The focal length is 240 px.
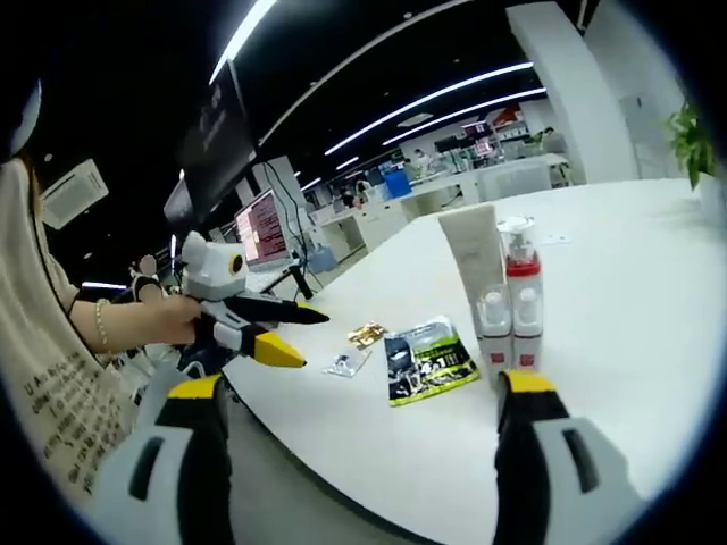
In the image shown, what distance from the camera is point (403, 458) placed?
185 millimetres

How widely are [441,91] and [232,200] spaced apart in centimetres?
498.9

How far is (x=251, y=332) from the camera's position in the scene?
175 millimetres

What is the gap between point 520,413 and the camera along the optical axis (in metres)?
0.062

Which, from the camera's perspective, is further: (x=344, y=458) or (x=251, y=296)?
(x=251, y=296)

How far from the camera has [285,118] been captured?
3.123m

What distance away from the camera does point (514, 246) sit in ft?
0.633

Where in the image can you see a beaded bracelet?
(100, 324)

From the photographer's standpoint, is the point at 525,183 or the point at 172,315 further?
the point at 525,183

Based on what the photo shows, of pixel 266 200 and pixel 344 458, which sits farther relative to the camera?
pixel 266 200

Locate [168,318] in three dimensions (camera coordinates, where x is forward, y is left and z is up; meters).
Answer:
(0.209, 0.228, -0.055)

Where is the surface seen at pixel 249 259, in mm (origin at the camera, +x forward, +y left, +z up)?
(871, 445, 49)

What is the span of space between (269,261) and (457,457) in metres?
0.753

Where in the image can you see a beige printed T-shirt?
(52, 375)

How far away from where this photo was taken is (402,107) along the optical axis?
3898 millimetres

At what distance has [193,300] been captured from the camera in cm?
22.6

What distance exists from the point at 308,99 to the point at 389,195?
201.5cm

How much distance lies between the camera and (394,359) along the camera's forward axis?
338 mm

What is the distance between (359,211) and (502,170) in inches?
90.51
